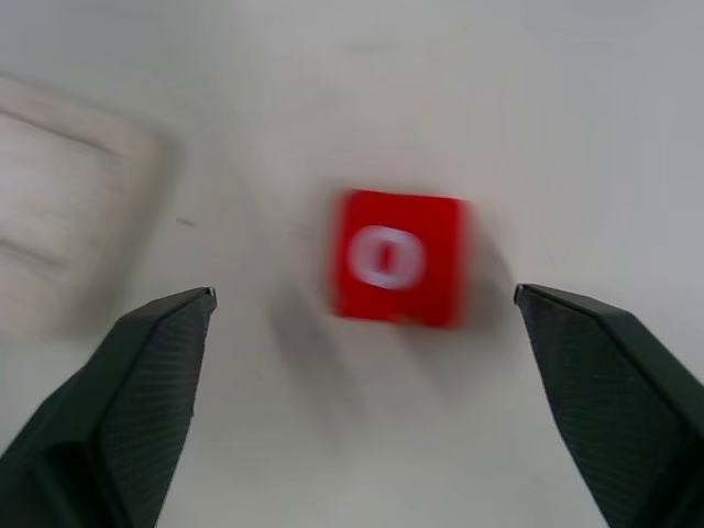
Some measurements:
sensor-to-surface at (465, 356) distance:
10.9 cm
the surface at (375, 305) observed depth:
10.4 cm
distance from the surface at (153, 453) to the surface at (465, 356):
7.3 cm
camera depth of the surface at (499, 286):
10.9 cm
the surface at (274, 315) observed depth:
11.8 cm
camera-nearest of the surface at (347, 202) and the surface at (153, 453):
The surface at (153, 453)
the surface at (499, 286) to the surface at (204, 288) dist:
7.2 cm
